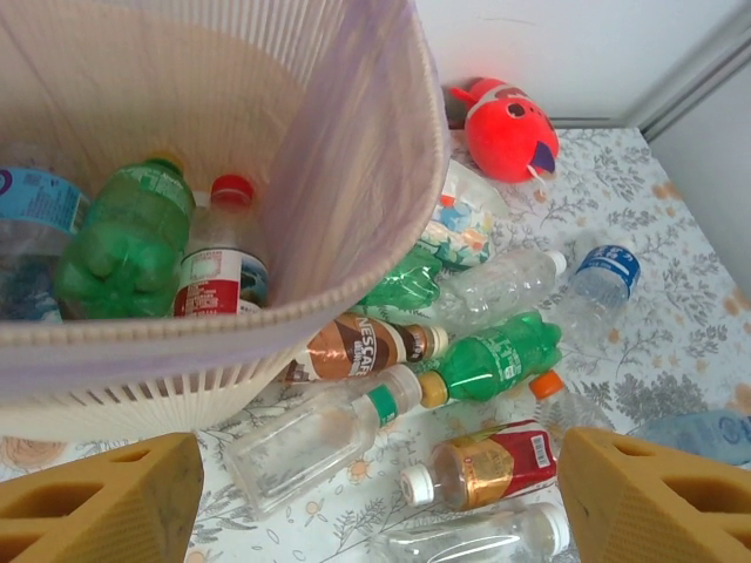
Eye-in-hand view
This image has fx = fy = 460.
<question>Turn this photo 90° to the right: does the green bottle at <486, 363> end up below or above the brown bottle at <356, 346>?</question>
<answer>Below</answer>
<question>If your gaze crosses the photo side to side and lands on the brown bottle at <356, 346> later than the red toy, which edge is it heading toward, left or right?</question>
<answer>Left</answer>
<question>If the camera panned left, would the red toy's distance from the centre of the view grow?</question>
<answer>Yes</answer>
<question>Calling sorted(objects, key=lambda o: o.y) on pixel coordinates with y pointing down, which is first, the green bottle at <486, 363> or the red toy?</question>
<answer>The red toy</answer>
